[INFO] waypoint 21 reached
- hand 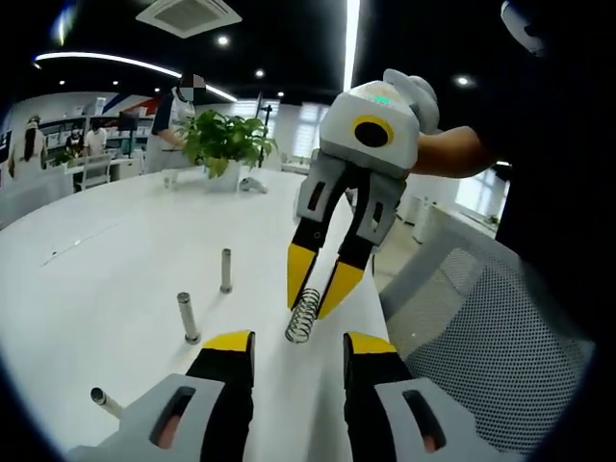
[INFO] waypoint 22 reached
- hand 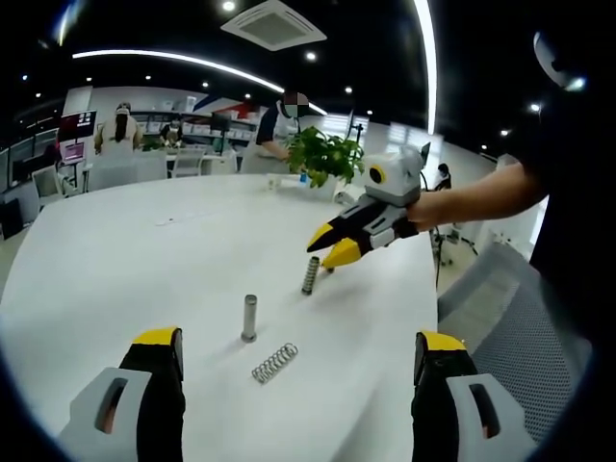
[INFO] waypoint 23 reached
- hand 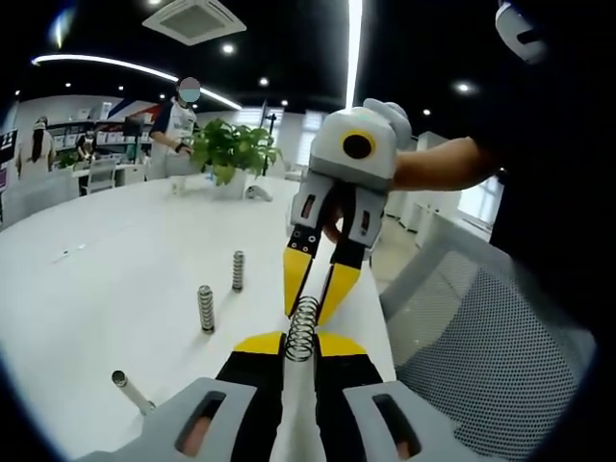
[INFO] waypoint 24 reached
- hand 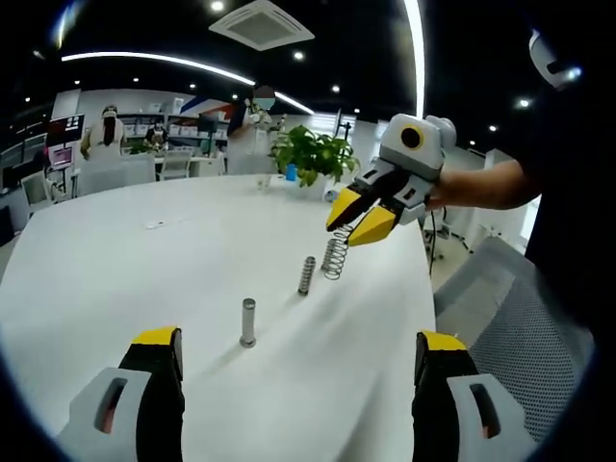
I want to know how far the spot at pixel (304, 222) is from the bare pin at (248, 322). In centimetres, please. 43.8 cm.
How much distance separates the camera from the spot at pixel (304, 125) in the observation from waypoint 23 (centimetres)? 457.6 cm.
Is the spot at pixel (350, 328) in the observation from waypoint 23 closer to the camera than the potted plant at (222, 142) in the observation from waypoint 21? Yes.
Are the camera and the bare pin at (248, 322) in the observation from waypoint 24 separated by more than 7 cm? Yes.
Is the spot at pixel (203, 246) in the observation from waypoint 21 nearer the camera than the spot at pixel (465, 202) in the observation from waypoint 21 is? Yes.
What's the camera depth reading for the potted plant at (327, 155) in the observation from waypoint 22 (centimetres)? 81.7 cm.
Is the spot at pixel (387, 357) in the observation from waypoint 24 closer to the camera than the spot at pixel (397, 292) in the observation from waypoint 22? Yes.
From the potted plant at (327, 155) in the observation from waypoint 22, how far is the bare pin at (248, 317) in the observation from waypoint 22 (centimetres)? 78.4 cm.
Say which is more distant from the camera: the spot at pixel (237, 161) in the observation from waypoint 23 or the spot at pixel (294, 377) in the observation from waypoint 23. The spot at pixel (237, 161) in the observation from waypoint 23.
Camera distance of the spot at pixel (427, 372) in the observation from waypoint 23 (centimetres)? 16.5 cm.
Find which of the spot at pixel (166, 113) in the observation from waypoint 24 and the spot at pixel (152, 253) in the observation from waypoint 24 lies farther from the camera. The spot at pixel (166, 113) in the observation from waypoint 24.
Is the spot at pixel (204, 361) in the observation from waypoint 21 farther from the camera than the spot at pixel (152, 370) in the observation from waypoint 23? No.
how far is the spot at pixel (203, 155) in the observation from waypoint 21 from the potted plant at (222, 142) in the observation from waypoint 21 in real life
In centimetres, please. 8.5 cm.
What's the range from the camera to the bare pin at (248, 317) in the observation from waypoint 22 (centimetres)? 17.9 cm.
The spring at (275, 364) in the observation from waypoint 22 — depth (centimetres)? 16.7 cm.
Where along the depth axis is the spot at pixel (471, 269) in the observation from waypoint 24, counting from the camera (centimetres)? 28.0 cm.
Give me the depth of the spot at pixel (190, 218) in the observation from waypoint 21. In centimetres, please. 44.3 cm.
